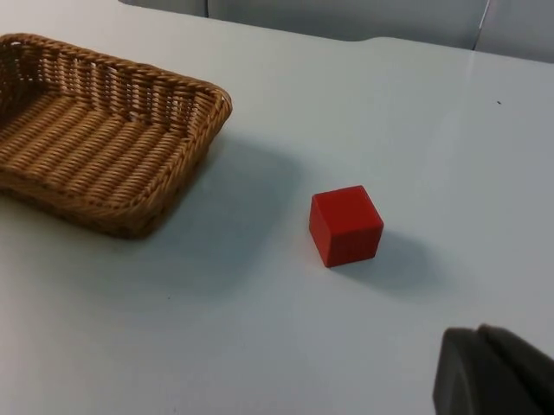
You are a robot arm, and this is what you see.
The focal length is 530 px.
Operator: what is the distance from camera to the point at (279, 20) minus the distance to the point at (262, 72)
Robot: 11.7 centimetres
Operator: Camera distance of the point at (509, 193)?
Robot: 55.3 centimetres
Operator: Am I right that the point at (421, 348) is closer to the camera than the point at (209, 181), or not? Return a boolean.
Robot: true
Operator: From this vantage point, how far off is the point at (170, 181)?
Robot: 47.7 centimetres
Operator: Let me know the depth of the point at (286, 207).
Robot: 53.3 centimetres
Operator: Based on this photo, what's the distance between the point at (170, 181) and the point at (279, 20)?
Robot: 44.0 centimetres
